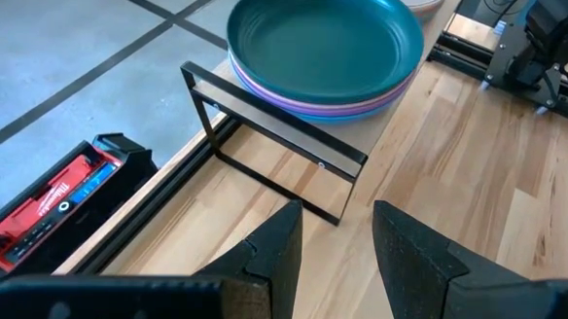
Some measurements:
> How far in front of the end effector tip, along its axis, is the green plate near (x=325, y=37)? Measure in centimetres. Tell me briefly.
26.5 cm.
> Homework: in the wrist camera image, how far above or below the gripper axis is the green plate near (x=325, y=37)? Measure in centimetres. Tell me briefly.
Looks like 6.4 cm up.
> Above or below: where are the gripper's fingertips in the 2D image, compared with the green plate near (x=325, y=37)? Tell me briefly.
The gripper's fingertips appear below the green plate near (x=325, y=37) in the 2D image.
